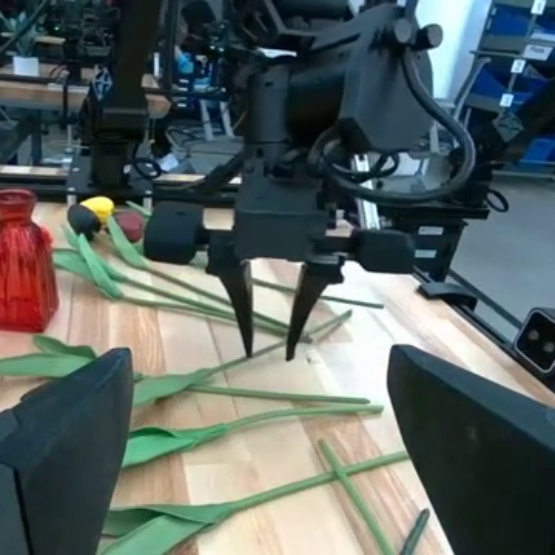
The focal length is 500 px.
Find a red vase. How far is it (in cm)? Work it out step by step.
Location: (16, 264)
Edge pixels: (19, 188), (19, 332)
Apparent span = 332 - 188 = 144 px
True span ≈ 11.9 cm
Depth = focal length × true span / apparent span = 500 × 11.9 / 144 = 41.3 cm
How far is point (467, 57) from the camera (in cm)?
414.0
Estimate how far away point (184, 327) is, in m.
0.458
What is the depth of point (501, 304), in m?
2.598
